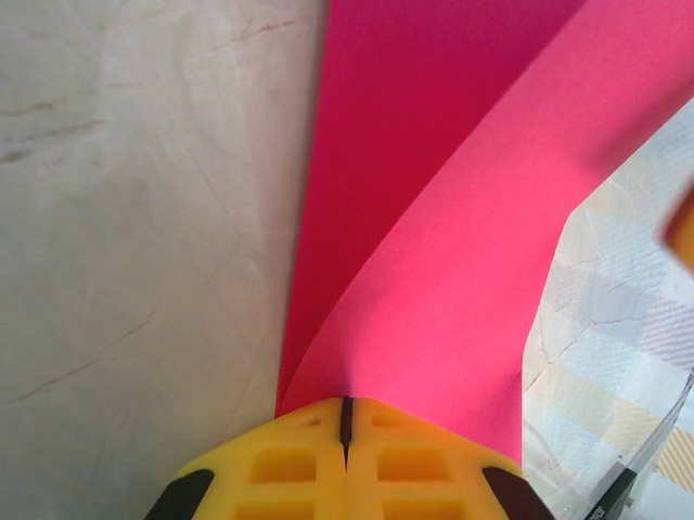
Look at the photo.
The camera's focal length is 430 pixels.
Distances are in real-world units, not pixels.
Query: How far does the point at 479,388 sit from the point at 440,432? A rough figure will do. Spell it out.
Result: two inches
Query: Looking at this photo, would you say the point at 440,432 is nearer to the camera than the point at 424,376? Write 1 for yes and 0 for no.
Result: 1
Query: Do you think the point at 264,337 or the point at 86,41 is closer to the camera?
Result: the point at 86,41
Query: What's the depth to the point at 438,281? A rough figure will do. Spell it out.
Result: three inches
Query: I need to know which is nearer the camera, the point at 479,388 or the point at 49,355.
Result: the point at 49,355
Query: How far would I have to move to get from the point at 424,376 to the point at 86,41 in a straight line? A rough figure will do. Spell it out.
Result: three inches
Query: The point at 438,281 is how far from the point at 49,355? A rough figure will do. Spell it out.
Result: three inches
